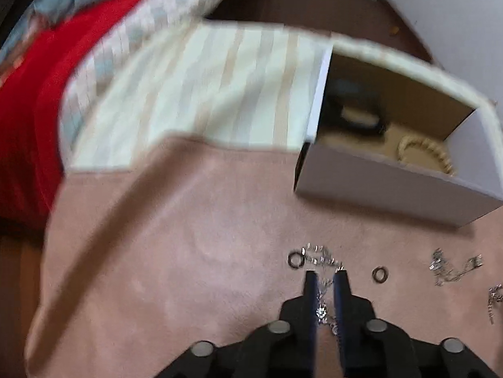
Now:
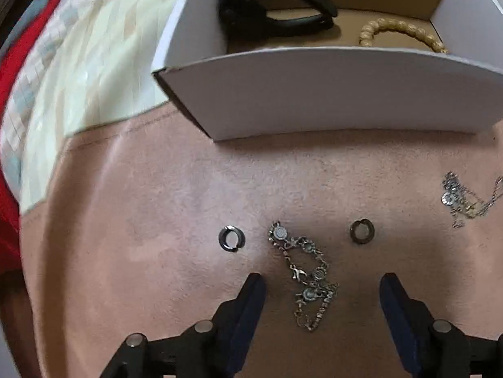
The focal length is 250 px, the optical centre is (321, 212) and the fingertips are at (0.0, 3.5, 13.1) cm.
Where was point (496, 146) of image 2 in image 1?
[472, 236]
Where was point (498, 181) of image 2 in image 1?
[470, 260]
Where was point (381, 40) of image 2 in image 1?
[410, 153]
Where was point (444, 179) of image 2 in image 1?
[434, 252]
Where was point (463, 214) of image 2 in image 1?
[442, 277]
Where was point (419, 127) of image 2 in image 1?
[424, 217]
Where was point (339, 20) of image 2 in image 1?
[388, 131]
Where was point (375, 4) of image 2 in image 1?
[412, 122]
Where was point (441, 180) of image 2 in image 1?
[432, 253]
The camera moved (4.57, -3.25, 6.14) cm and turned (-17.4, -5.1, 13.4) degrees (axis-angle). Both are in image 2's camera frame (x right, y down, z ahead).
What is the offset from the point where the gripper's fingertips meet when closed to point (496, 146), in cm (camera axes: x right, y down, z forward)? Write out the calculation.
Match in image 1: (472, 236)
Lens distortion: too large to triangulate
Depth ≈ 14.8 cm
Right of the camera ≈ 13.1 cm
Down from the camera ≈ -4.9 cm
Offset = (right, down, depth) - fingertips = (13.1, -4.9, 14.8) - (0.0, 3.5, 13.1) = (13.1, -8.4, 1.7) cm
Between the fingers? no
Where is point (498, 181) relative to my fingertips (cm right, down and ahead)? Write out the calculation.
Match in image 1: (470, 260)
Lens distortion: too large to triangulate
Depth ≈ 14.4 cm
Right of the camera ≈ 12.6 cm
Down from the camera ≈ -2.2 cm
Offset = (right, down, depth) - fingertips = (12.6, -2.2, 14.4) - (0.0, 3.5, 13.1) = (12.6, -5.7, 1.3) cm
Between the fingers? no
